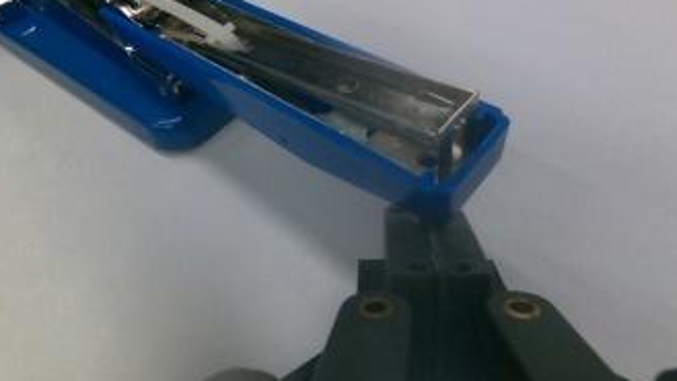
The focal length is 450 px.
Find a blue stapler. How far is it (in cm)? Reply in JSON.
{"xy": [182, 58], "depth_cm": 11.3}
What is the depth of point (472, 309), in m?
0.075
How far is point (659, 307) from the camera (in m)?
0.112
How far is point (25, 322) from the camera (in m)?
0.110
